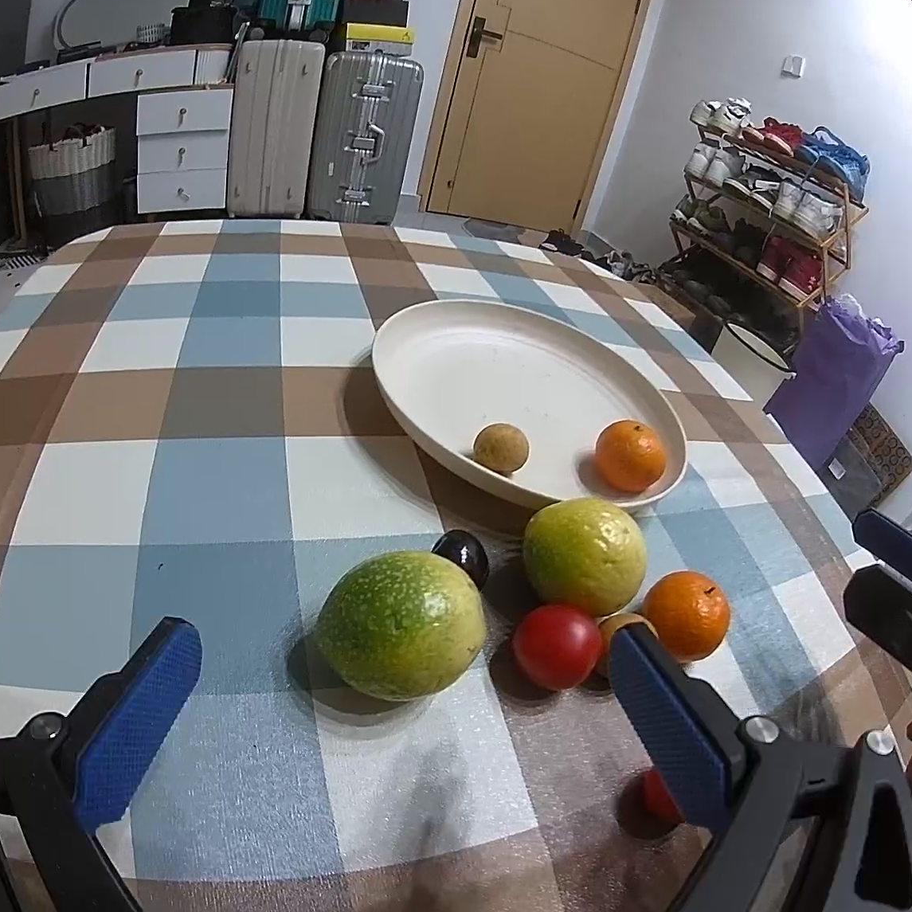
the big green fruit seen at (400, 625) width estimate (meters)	0.048
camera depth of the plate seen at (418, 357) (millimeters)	301
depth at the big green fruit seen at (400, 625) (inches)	5.2
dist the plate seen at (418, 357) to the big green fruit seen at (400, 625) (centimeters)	20.6
